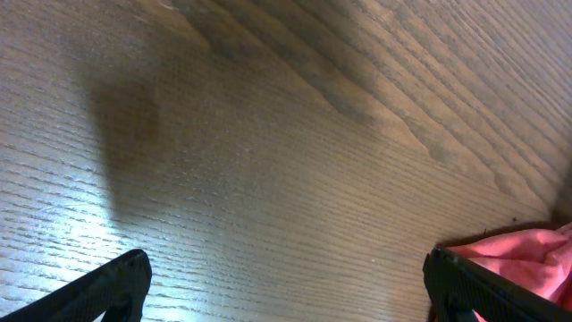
Is the cloth seen at (x=527, y=255) inside 40 centimeters of the manipulator's finger tips? (yes/no)
=> yes
